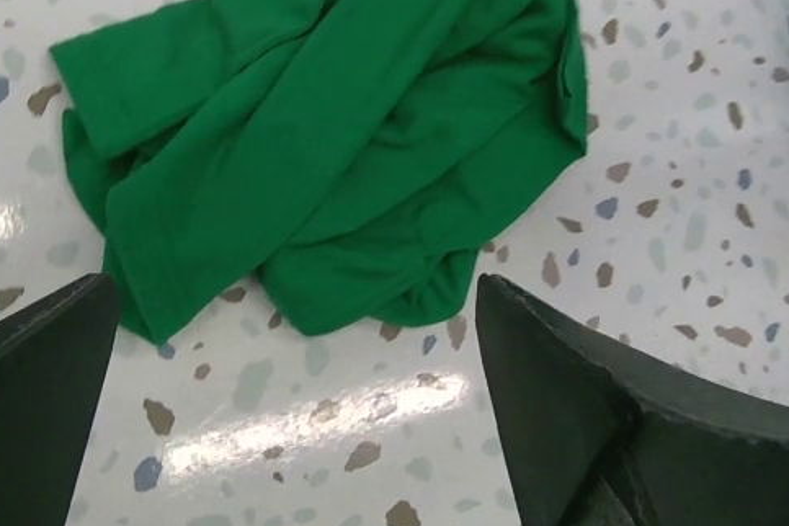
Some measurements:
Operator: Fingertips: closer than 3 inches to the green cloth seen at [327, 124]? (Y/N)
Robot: N
